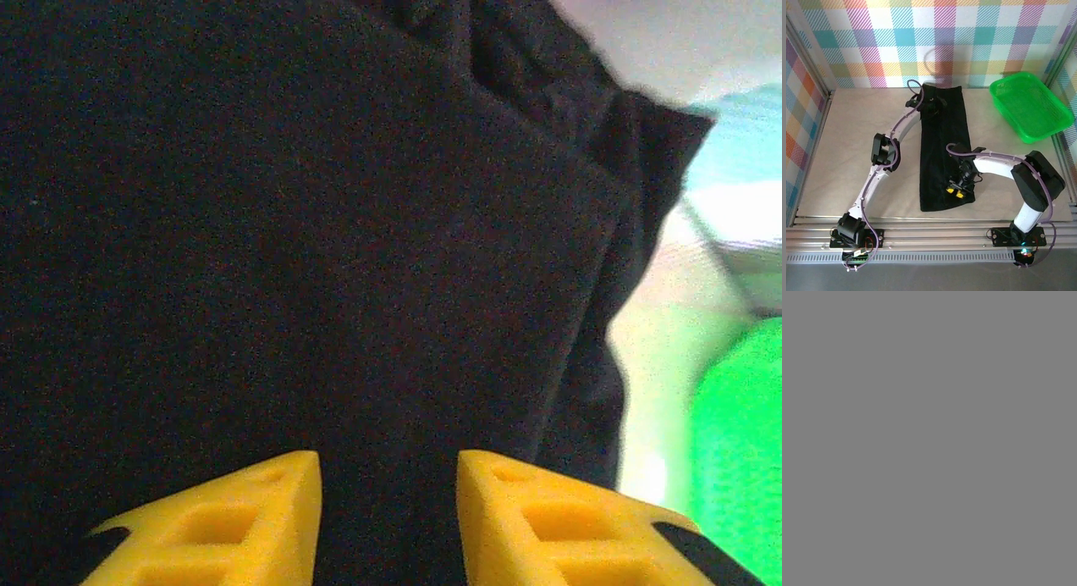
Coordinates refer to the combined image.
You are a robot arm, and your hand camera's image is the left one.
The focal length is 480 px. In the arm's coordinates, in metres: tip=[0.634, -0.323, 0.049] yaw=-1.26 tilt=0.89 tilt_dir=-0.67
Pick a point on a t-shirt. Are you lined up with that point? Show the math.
T-shirt: at (306, 220)
Going straight down, the gripper lands at: (341, 459)
Error right in the image ≈ -0.008 m
Error up in the image ≈ 0.050 m
Image right, in the arm's axes = (cos(yaw), sin(yaw)) = (cos(-1.26), sin(-1.26)) = (0.306, -0.952)
Image up, in the arm's axes = (-sin(yaw), cos(yaw)) = (0.952, 0.306)
Move = error right × image right + error up × image up = -0.008 × (0.306, -0.952) + 0.050 × (0.952, 0.306) = (0.045, 0.023) m
Target = tip + move = (0.634, -0.323) + (0.045, 0.023) = (0.679, -0.300) m
Distance to move = √(0.045² + 0.023²) = 0.051 m
Lined up (within 0.02 m)? 0.051 ≥ 0.02, so no
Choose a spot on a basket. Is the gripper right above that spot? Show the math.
Basket: at (739, 439)
Going straight down, the gripper lands at: (341, 459)
Error right in the image ≈ 0.264 m
Error up in the image ≈ -0.050 m (as if seen from straight overhead; perspective puts the point's pixel above the landing spot)
Image right, in the arm's axes = (cos(yaw), sin(yaw)) = (cos(-1.26), sin(-1.26)) = (0.306, -0.952)
Image up, in the arm's axes = (-sin(yaw), cos(yaw)) = (0.952, 0.306)
Move = error right × image right + error up × image up = 0.264 × (0.306, -0.952) + (-0.050) × (0.952, 0.306) = (0.033, -0.267) m
Target = tip + move = (0.634, -0.323) + (0.033, -0.267) = (0.667, -0.590) m
Distance to move = √(0.033² + (-0.267)²) = 0.269 m
Lined up (within 0.02 m)? 0.269 ≥ 0.02, so no
